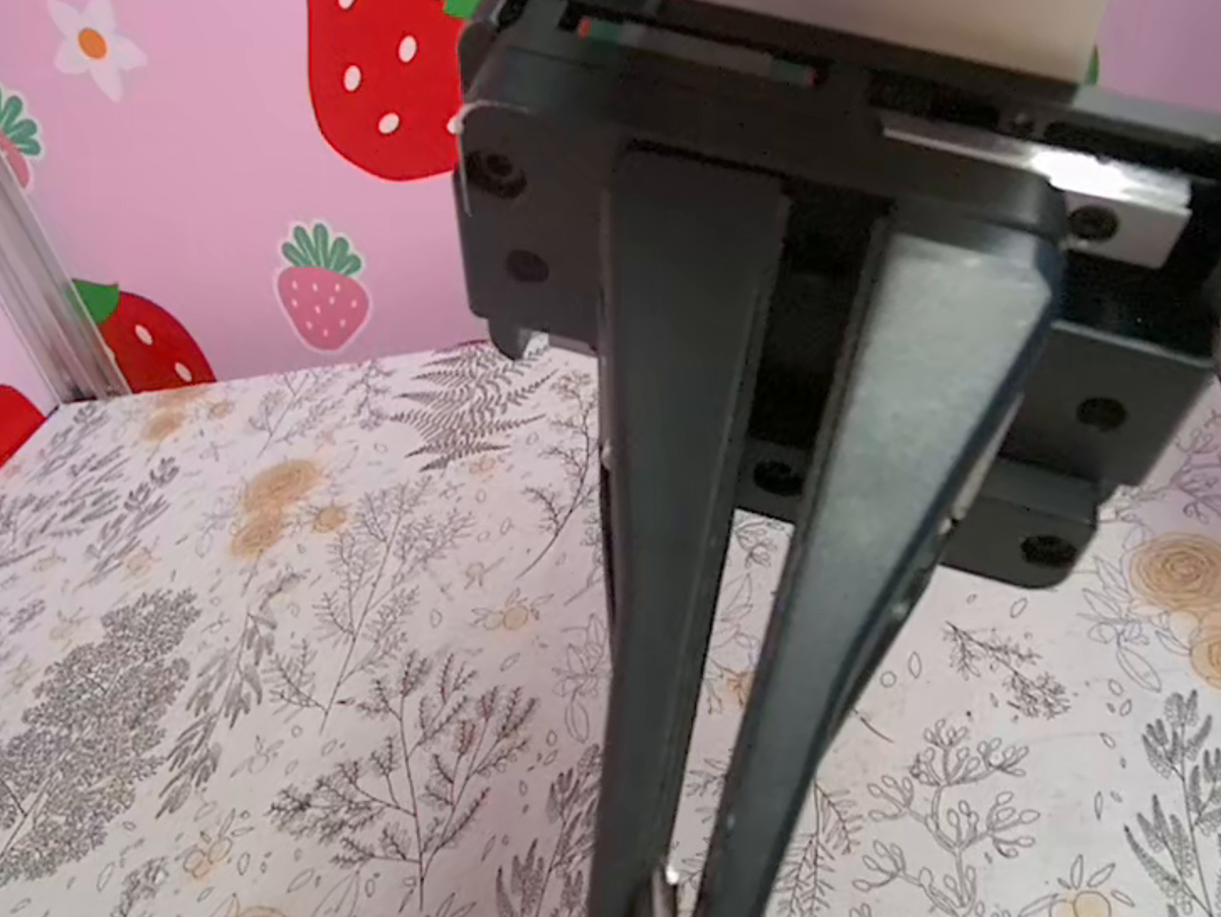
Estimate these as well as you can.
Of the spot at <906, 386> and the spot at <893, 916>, the spot at <893, 916> is lower.
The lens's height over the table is 31.6 cm.
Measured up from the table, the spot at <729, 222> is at 26.3 cm.
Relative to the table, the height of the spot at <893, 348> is 25.1 cm.
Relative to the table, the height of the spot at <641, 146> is 26.9 cm.
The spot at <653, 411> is 25.3 cm above the table.
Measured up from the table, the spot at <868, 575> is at 23.8 cm.
